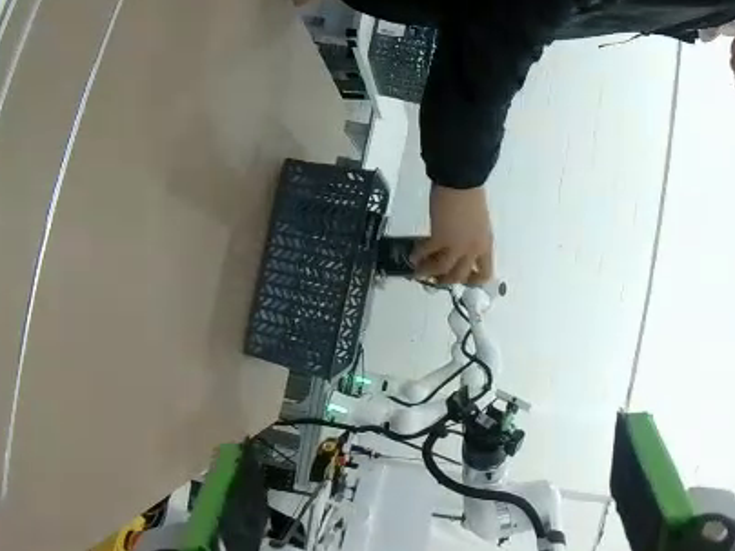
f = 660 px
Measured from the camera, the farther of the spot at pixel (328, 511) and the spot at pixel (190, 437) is the spot at pixel (328, 511).
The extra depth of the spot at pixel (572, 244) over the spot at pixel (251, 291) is three hundred eighty-two centimetres.
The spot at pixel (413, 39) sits one hundred thirty-one centimetres from the camera.
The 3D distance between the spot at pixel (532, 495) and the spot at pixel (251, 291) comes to sixty-four centimetres.
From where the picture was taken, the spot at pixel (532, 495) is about one hundred twelve centimetres away.
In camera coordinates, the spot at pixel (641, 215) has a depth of four hundred sixty centimetres.
